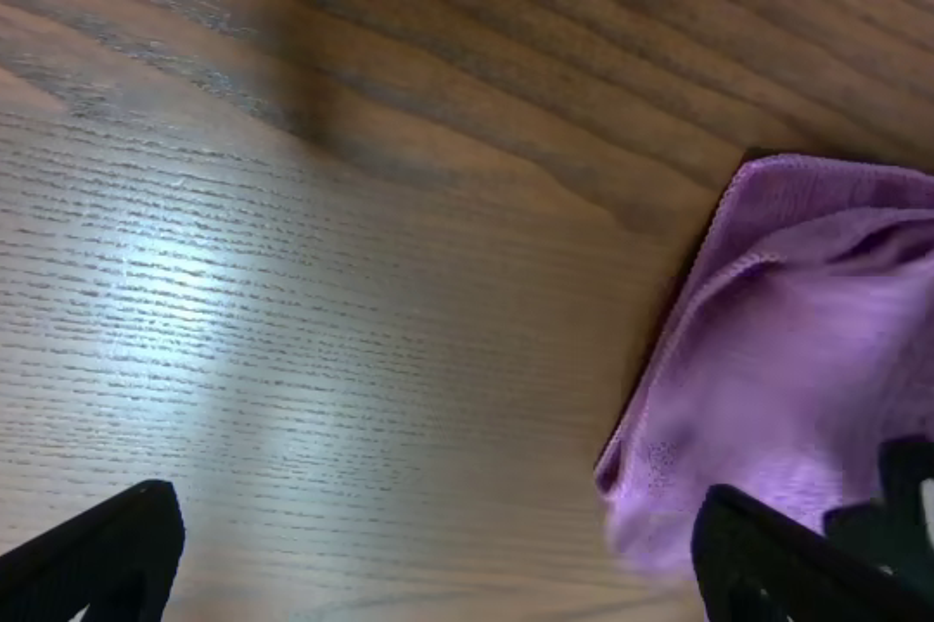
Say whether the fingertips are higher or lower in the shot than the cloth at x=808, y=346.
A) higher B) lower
B) lower
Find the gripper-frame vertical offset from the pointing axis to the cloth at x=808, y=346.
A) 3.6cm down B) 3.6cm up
A) 3.6cm down
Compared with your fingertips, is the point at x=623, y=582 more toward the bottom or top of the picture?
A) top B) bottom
B) bottom
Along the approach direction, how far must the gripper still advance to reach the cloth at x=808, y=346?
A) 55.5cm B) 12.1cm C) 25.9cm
B) 12.1cm
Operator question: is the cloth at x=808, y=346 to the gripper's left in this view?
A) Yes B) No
B) No
